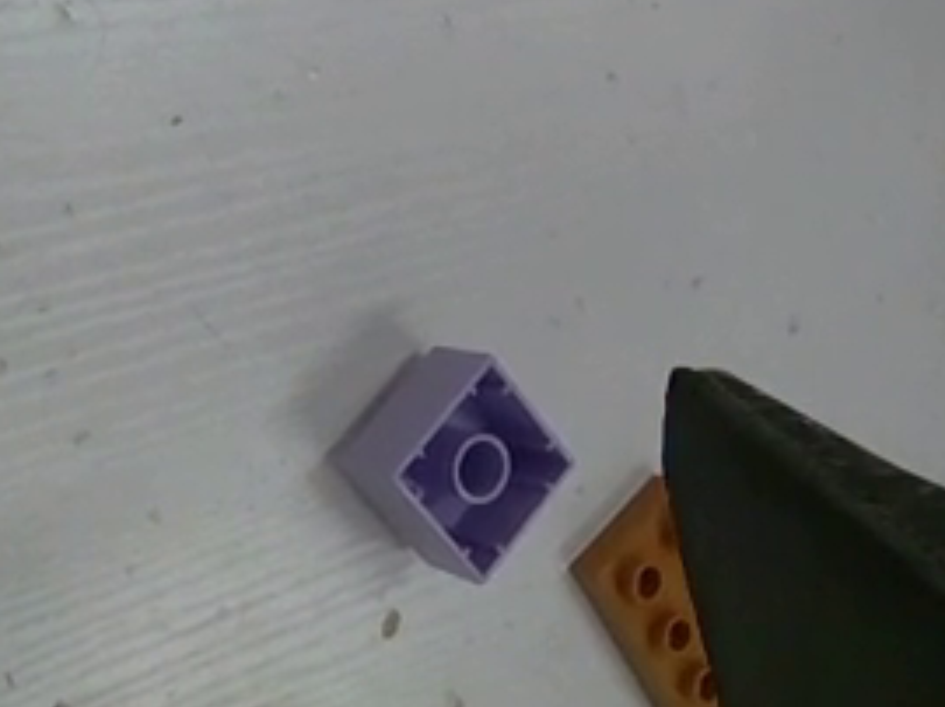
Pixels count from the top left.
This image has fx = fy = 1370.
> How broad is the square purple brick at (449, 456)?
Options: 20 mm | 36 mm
36 mm
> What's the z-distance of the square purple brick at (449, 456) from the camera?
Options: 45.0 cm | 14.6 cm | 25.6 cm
25.6 cm
